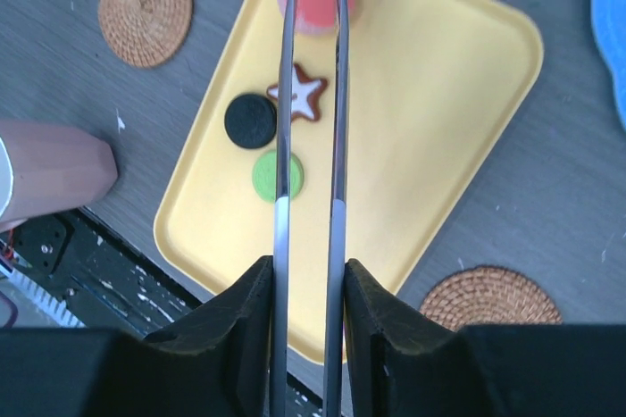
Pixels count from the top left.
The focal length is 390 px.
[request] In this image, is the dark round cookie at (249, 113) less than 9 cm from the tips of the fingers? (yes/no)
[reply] No.
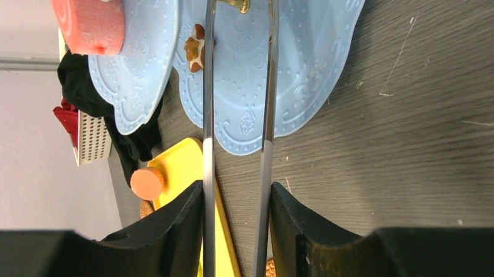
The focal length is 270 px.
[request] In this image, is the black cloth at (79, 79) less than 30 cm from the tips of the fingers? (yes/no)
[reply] No.
